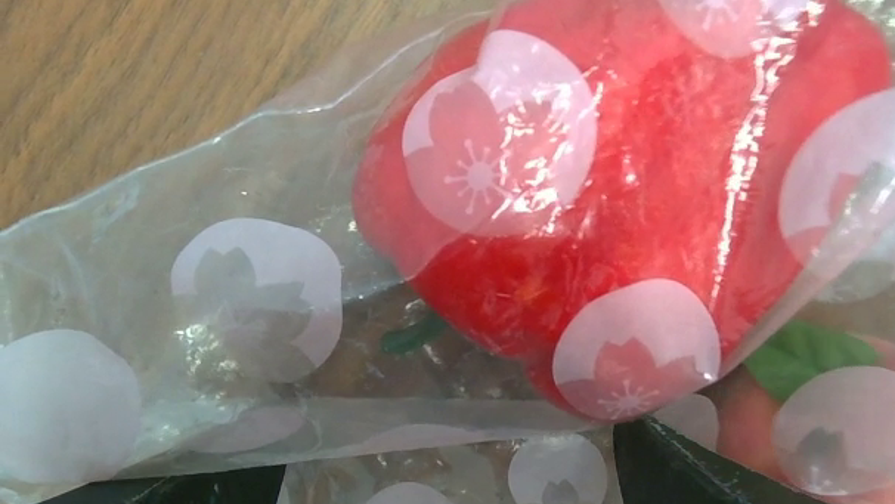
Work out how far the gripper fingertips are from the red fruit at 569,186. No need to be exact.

roughly 7 cm

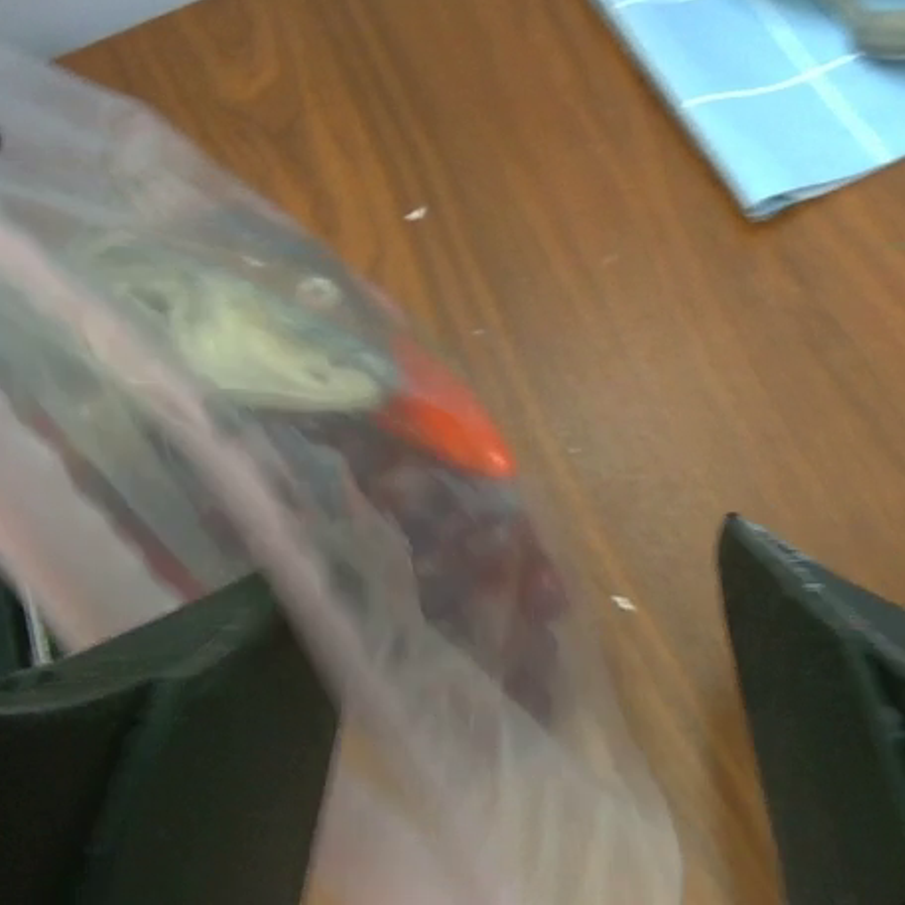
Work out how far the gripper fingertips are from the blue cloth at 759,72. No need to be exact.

roughly 37 cm

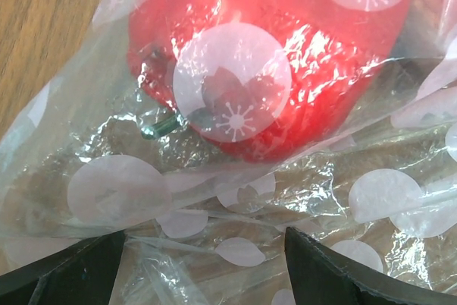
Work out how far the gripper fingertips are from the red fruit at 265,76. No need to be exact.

roughly 9 cm

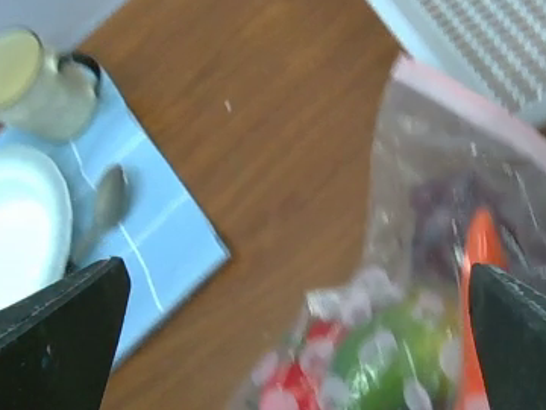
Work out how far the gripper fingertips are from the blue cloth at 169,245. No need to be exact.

roughly 39 cm

